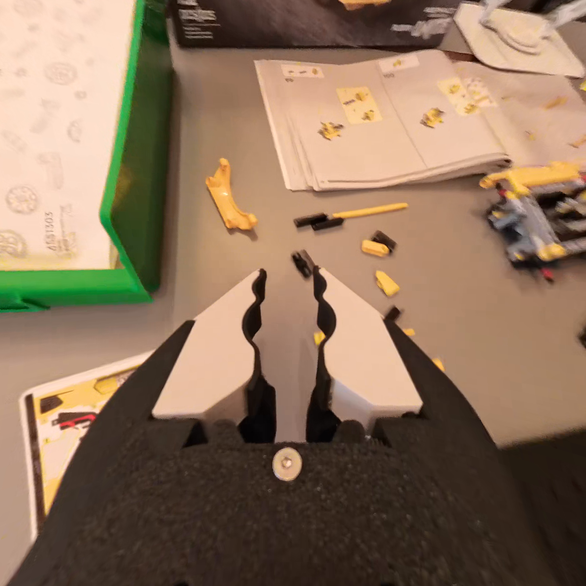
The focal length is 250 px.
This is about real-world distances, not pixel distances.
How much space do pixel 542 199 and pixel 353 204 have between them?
0.680 ft

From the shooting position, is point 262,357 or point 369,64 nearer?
point 262,357

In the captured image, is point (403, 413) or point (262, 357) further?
point (262, 357)

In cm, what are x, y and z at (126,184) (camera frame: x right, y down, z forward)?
(-8.2, -5.4, 12.1)

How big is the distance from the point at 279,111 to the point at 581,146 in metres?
0.44

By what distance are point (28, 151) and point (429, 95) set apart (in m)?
0.41

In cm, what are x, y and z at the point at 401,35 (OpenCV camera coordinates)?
(15.2, -36.1, 34.4)

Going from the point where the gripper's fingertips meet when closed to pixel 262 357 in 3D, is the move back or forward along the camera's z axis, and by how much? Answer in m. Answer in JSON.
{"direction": "forward", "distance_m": 0.040}

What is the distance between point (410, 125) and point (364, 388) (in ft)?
1.12

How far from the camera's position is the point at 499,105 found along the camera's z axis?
340mm

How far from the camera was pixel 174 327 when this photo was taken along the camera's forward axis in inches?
7.44

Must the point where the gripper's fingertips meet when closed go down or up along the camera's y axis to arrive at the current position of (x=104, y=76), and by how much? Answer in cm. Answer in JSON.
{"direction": "up", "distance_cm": 13.8}

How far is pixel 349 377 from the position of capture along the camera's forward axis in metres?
0.07

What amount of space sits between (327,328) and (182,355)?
0.192 feet

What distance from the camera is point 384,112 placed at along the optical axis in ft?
0.99

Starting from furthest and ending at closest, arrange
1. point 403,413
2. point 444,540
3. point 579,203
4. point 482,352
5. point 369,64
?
point 369,64
point 579,203
point 482,352
point 403,413
point 444,540

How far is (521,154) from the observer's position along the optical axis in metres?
0.31

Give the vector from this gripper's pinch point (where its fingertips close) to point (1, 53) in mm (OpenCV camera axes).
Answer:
(-198, -148, 15)

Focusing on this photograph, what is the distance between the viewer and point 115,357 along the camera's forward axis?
0.576 ft

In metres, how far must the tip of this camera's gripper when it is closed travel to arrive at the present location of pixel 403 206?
0.18

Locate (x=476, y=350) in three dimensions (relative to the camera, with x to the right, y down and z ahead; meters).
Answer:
(0.169, 0.053, 0.226)

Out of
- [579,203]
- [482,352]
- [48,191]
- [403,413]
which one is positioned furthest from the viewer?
[579,203]

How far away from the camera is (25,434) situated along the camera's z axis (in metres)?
0.15

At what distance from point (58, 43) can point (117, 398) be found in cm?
26.1

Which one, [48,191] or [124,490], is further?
[48,191]

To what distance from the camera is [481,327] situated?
23.4 centimetres

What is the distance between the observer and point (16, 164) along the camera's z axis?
153mm
